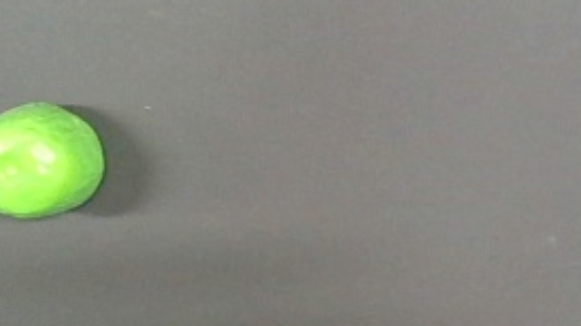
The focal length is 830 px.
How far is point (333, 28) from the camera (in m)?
0.549
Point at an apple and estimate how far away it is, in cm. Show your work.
Position in the image: (37, 158)
Edge pixels: (36, 103), (36, 218)
Apparent size = 218 - 103 = 115 px
Actual size ~ 7.4 cm
Depth = focal length * actual size / apparent size = 830 * 7.4 / 115 = 53.4 cm
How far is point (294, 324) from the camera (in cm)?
59.3
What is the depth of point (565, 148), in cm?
56.5
